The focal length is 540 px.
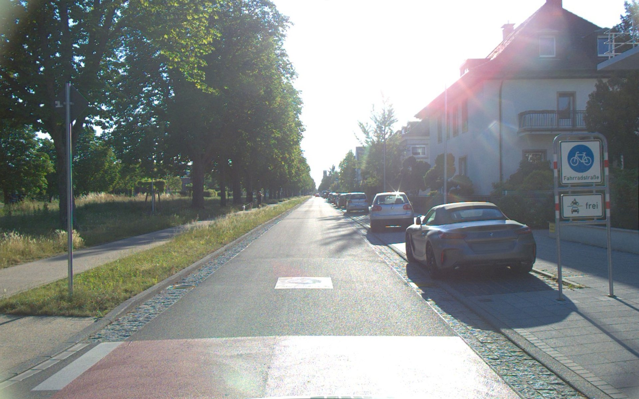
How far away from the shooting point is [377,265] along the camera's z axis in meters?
11.8

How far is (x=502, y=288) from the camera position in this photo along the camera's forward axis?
28.4ft

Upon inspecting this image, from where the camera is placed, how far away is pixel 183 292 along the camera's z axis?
889cm

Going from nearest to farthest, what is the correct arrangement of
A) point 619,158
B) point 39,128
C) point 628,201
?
point 628,201 < point 39,128 < point 619,158

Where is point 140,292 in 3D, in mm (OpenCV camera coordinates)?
(-2901, 1440, 8480)

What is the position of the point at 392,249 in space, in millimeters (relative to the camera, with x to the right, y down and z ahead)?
(1926, 1444, 15358)

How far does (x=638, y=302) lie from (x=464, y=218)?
11.1ft

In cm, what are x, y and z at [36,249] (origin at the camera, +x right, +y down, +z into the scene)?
(-699, 122, 1302)

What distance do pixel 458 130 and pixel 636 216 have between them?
23398 mm

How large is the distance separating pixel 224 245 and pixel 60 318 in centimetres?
895

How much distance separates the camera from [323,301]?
7.85m

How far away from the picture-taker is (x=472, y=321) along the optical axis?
6.89 m

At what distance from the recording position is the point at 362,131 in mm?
58528

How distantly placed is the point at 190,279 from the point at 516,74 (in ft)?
82.2

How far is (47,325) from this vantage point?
21.3 ft

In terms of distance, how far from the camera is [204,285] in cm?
928

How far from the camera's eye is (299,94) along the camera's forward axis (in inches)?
2370

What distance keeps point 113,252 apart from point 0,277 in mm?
4044

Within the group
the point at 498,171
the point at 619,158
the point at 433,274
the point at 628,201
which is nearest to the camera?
the point at 433,274

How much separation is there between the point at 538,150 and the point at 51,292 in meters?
28.4

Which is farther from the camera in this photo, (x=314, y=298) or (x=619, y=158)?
(x=619, y=158)

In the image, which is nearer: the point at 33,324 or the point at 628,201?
the point at 33,324

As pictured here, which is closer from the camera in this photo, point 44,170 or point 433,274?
point 433,274
